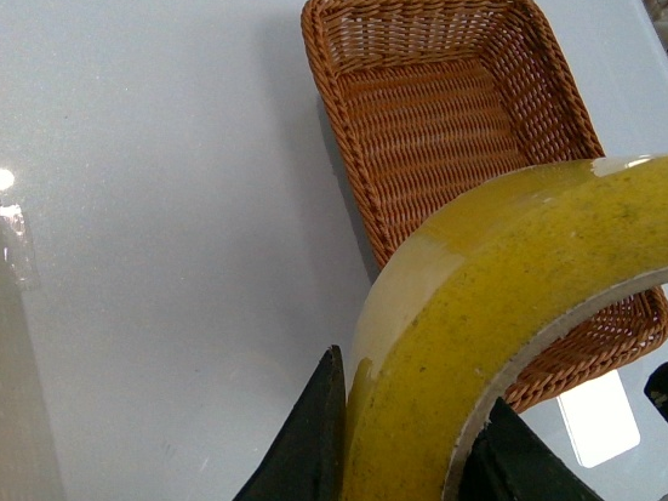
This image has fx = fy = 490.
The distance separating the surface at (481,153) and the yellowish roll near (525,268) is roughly 409mm.
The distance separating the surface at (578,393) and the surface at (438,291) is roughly 412mm.
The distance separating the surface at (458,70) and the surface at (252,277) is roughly 290mm.
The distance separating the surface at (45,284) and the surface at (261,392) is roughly 159mm.
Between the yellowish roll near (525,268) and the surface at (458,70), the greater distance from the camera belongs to the surface at (458,70).
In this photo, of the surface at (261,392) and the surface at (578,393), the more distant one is the surface at (578,393).
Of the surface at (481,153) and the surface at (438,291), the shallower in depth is the surface at (438,291).
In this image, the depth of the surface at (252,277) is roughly 362mm.
